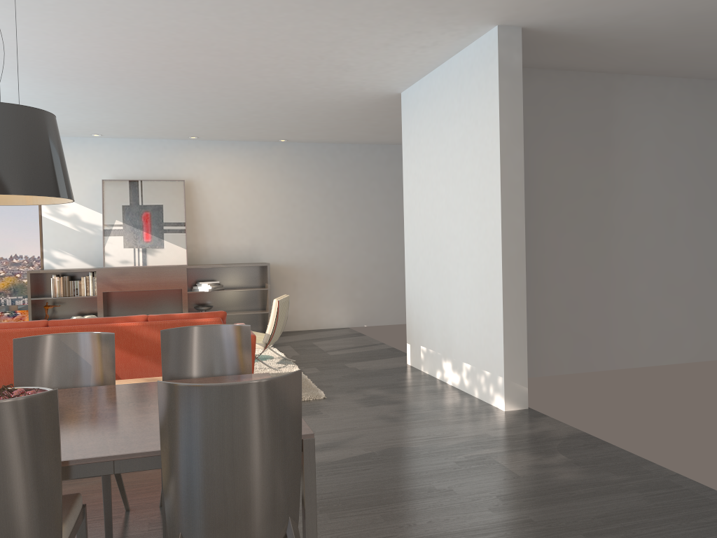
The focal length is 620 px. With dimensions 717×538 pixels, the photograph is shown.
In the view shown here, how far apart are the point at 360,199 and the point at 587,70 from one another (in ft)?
16.2

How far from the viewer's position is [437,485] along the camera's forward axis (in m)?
3.56

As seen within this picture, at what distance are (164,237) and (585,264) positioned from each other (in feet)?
20.2

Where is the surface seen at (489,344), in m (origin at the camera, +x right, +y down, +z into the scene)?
(1.12, 0.69, 5.33)

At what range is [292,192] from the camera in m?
10.4

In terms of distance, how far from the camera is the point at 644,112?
6.69 metres

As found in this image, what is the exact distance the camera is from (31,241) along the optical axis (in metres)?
9.34

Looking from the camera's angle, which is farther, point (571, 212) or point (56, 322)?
point (571, 212)

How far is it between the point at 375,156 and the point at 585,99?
187 inches

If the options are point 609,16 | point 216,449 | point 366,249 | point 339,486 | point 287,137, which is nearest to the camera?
point 216,449

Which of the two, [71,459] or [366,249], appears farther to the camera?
[366,249]

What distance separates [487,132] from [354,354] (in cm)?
376

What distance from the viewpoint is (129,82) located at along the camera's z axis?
6.44 meters

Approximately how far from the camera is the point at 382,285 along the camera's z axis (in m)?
10.8

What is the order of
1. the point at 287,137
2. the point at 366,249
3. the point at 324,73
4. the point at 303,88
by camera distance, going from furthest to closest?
the point at 366,249 > the point at 287,137 > the point at 303,88 > the point at 324,73

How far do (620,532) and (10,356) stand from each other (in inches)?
176

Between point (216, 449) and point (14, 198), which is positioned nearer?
point (216, 449)

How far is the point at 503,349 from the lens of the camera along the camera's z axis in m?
5.10

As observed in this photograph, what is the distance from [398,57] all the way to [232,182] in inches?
195

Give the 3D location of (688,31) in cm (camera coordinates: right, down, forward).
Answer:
(281, -198, 529)

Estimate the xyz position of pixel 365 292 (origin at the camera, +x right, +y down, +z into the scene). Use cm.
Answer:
(12, 50, 1075)

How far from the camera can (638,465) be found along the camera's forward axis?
381 centimetres

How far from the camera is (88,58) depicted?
562 centimetres
